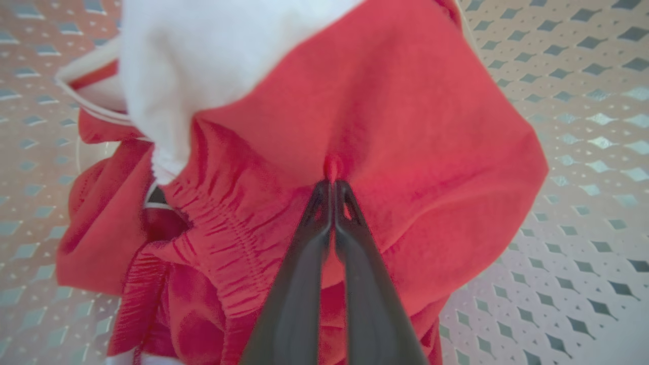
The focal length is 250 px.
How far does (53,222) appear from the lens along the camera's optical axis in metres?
0.119

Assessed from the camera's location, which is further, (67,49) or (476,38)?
(476,38)

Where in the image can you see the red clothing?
[406, 126]

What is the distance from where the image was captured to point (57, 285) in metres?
0.110

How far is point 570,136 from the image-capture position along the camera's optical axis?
0.113m

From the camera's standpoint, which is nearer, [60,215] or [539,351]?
[539,351]

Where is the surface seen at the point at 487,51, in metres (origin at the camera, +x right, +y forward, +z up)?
(0.087, 0.128, 0.065)

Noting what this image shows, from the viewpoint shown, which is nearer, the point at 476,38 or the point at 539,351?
the point at 539,351

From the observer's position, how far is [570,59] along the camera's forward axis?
10.0 cm

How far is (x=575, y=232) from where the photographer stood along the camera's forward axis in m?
0.107

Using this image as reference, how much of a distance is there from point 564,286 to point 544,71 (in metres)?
0.097

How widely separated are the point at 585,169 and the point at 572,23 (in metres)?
0.065

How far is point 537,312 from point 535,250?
28mm

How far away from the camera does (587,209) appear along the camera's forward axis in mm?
107

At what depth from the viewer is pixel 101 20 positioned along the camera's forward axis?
0.095 metres

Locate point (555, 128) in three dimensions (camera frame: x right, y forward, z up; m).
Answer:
(0.115, 0.118, 0.023)

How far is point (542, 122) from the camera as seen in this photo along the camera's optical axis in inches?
4.83

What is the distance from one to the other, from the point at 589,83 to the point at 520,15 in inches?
1.63
